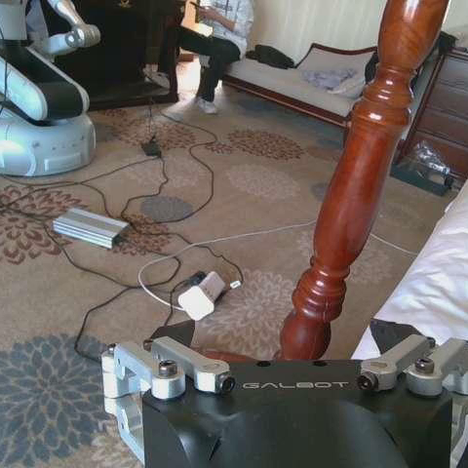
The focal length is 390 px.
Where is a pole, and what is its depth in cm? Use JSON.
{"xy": [359, 186], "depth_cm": 62.7}
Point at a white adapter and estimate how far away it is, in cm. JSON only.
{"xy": [201, 295], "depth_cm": 124.3}
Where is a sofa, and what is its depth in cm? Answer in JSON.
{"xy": [291, 82], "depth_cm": 309.7}
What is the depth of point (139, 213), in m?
1.75
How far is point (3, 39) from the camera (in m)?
1.73
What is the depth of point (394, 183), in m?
2.74
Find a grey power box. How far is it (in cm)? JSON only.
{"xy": [91, 227], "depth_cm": 150.3}
